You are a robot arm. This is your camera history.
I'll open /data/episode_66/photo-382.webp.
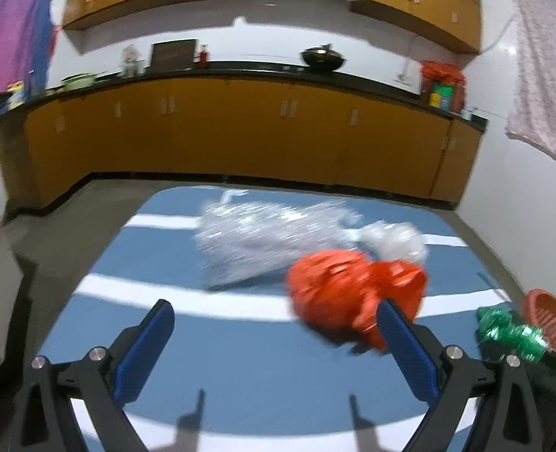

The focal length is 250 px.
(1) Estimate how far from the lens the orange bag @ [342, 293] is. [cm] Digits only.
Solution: 16.6
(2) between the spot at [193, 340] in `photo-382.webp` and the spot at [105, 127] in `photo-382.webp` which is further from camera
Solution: spot at [105, 127] in `photo-382.webp`
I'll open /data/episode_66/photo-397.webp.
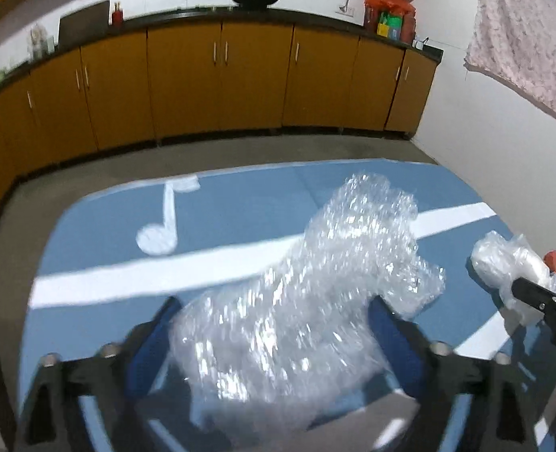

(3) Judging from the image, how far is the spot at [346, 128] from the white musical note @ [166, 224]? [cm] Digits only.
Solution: 167.1
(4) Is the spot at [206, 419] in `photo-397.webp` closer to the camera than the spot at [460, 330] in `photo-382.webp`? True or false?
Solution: True.
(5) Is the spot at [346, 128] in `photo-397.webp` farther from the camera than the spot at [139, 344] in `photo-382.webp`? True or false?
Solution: True.
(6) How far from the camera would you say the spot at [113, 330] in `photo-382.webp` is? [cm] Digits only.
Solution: 16.6
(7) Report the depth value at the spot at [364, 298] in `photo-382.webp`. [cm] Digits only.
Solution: 16.3
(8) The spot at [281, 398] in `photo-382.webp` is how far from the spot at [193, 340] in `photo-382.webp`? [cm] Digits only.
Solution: 8.3
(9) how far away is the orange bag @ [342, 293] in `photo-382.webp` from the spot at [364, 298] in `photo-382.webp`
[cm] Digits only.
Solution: 1.7
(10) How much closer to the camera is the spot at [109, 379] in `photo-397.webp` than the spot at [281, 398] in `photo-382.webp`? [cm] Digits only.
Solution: 9.2
